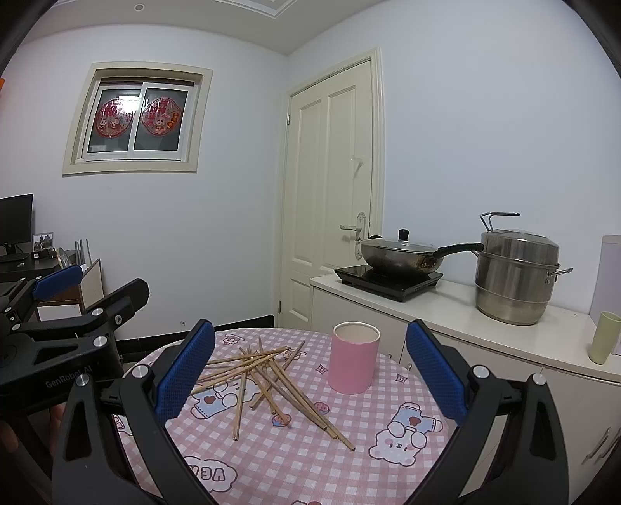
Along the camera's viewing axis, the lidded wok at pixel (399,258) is 70.3 centimetres out.
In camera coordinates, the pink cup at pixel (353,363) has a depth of 34.7 centimetres.
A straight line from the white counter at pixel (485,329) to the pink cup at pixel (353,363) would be 36.0 centimetres long.
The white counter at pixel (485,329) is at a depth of 43.6 centimetres.
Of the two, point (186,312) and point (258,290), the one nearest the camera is point (186,312).
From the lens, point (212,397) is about 31.8 centimetres away.
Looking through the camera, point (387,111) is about 106.1 centimetres away.
